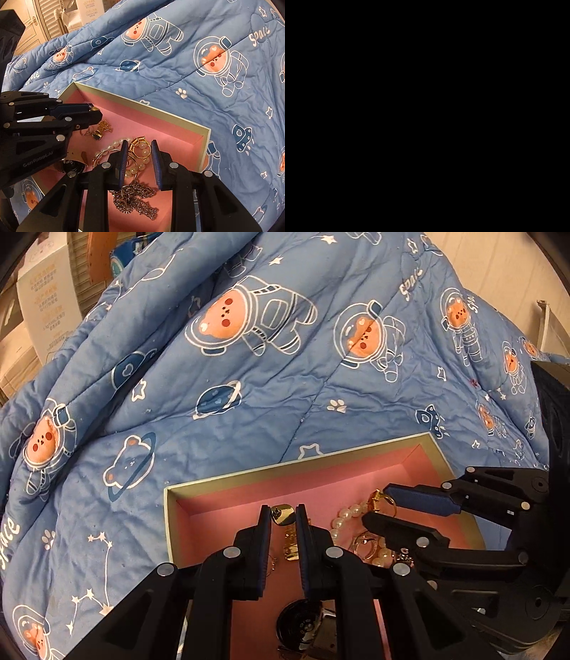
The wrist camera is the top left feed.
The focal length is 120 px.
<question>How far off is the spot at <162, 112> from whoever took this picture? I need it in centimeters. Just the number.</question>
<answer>11.6</answer>
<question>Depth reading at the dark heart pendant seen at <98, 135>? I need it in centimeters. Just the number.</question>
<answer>15.4</answer>
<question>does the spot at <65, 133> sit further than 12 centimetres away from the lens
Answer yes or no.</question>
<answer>No.</answer>
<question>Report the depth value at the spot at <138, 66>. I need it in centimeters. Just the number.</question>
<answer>21.6</answer>
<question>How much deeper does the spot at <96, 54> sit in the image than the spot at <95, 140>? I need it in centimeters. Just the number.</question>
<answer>7.7</answer>
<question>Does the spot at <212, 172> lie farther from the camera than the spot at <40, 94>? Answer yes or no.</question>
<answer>No.</answer>
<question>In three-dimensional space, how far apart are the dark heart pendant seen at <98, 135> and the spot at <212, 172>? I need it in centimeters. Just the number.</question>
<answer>14.5</answer>
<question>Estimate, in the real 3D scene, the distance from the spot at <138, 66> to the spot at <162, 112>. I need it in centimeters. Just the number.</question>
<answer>14.1</answer>
